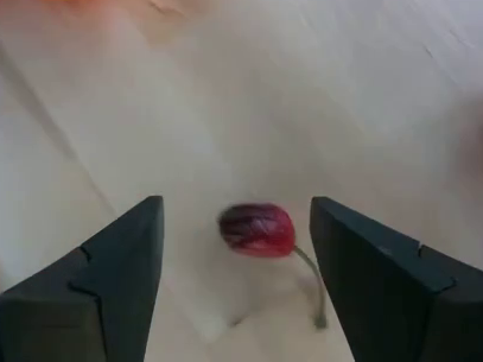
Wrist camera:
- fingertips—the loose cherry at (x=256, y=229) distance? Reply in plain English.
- The loose cherry at (x=256, y=229) sits 0.006 metres from the gripper's fingertips.
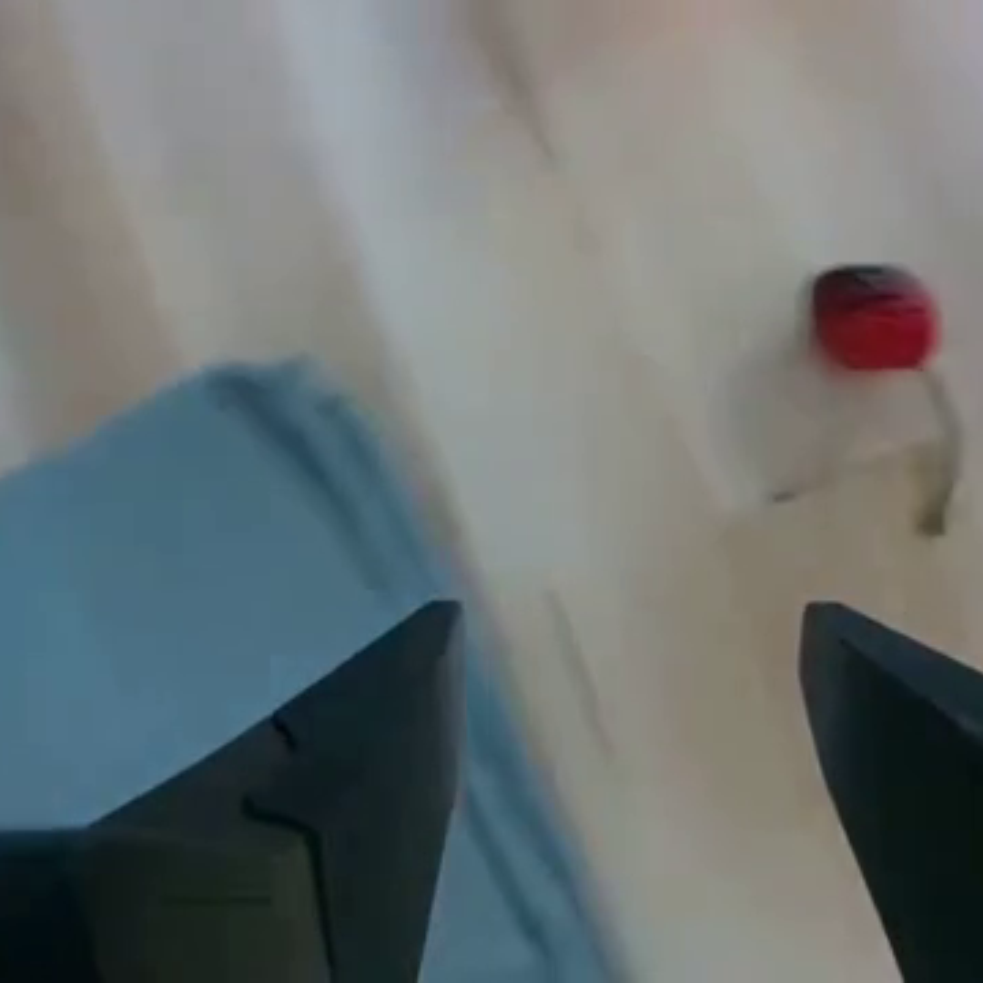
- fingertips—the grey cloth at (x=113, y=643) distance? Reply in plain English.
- The grey cloth at (x=113, y=643) sits 0.105 metres from the gripper's fingertips.
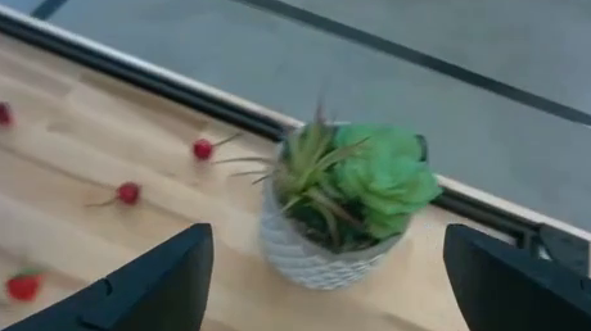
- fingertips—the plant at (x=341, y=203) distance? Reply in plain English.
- The plant at (x=341, y=203) sits 0.207 metres from the gripper's fingertips.
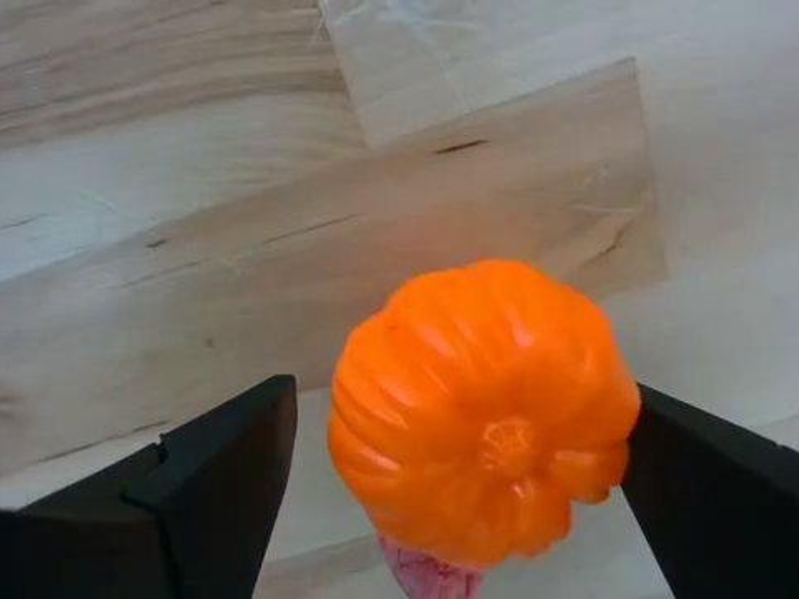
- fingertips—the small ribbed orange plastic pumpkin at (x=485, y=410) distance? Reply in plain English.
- The small ribbed orange plastic pumpkin at (x=485, y=410) sits 0.028 metres from the gripper's fingertips.
